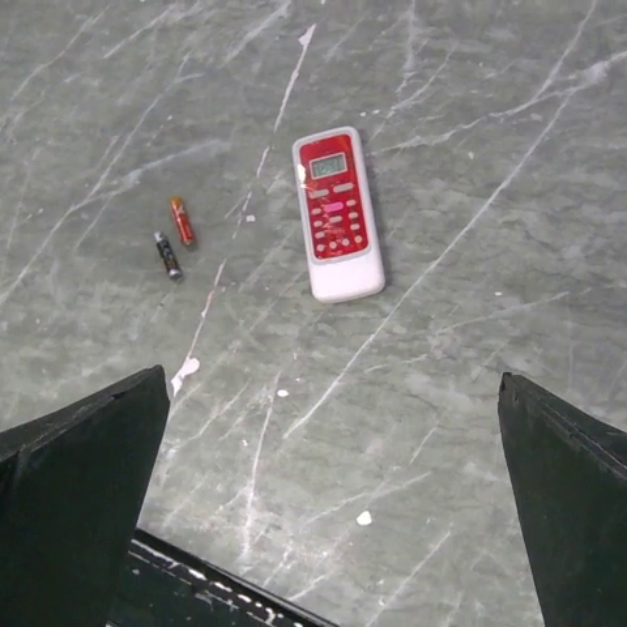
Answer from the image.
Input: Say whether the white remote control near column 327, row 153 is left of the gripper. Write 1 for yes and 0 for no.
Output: 1
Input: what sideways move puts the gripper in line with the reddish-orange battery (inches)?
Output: 5.3 inches to the left
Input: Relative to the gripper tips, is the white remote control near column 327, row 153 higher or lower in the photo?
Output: higher
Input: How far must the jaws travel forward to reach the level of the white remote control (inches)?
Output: approx. 11.4 inches
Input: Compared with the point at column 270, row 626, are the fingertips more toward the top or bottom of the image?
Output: top
